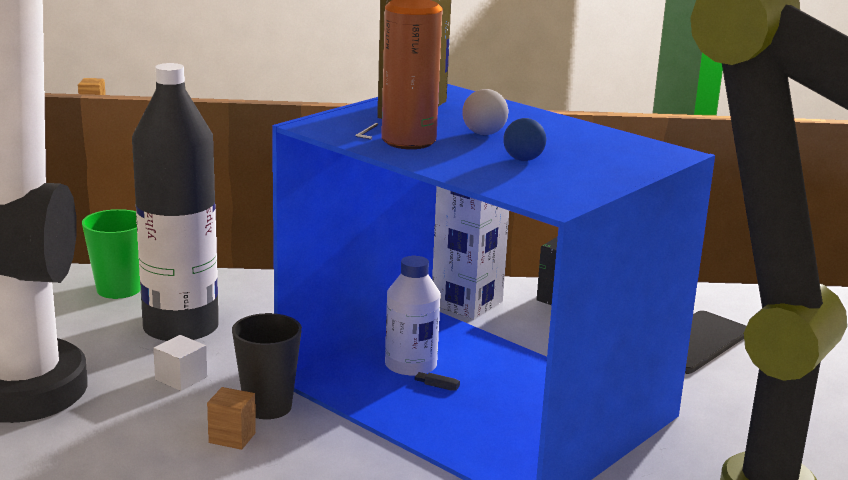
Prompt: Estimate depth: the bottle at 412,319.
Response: Around 1.30 metres

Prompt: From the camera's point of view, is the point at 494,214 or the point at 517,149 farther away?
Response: The point at 494,214

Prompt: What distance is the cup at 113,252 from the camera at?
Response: Around 1.45 metres

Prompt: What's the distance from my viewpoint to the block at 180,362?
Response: Around 1.27 metres

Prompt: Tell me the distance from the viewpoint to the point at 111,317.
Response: Around 1.44 metres

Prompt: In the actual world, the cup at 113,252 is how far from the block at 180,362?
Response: Around 0.24 metres

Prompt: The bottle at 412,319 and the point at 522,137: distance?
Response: Around 0.28 metres

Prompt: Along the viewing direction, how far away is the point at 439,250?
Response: Around 1.47 metres

